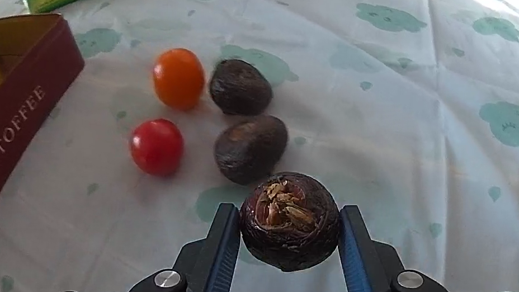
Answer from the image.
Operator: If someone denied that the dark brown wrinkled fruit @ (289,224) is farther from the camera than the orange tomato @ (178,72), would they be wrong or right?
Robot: right
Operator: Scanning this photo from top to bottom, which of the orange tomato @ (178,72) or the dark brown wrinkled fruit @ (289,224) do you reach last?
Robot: the dark brown wrinkled fruit
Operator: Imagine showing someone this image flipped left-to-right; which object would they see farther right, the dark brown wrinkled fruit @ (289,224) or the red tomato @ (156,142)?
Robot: the red tomato
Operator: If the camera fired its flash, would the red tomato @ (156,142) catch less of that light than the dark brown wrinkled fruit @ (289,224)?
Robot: yes
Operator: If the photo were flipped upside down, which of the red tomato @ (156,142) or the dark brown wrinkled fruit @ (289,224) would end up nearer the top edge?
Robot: the dark brown wrinkled fruit
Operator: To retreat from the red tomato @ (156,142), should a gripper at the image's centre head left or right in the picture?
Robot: right
